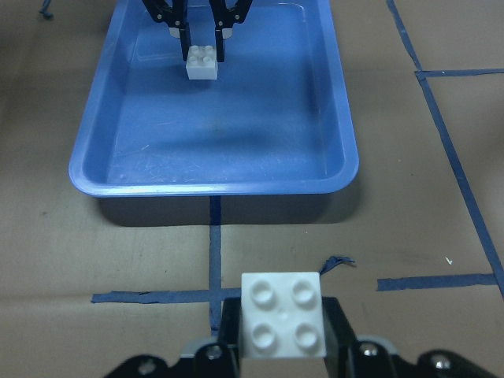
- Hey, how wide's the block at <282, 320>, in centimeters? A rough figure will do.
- ~3 cm
